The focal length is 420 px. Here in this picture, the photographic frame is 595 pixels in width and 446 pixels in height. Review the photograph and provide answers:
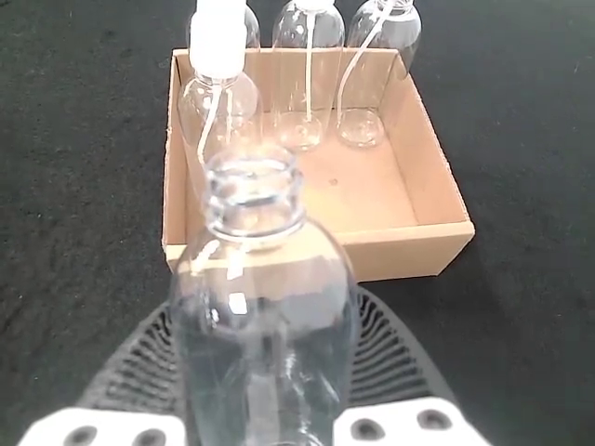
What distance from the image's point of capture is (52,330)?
0.712ft

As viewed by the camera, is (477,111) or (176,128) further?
(477,111)

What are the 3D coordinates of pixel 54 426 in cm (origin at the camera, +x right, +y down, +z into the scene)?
(-4.1, 3.6, 7.3)

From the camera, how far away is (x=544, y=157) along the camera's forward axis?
297mm

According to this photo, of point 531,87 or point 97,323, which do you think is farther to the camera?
point 531,87

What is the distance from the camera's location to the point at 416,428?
0.243 feet

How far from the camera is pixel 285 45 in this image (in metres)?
0.235

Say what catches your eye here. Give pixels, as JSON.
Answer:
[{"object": "uncapped bottle", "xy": [253, 195]}]

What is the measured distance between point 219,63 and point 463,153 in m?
0.193

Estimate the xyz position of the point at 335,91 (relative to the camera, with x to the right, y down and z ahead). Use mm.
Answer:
(28, -83, 276)

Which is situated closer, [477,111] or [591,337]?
[591,337]

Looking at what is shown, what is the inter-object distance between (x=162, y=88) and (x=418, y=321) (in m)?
0.227

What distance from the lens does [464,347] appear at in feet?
0.743

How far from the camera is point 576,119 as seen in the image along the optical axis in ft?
1.044

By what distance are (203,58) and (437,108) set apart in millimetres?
206

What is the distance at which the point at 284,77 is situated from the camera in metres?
0.254

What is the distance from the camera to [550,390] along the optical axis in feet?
0.713

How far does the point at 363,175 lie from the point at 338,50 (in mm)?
78
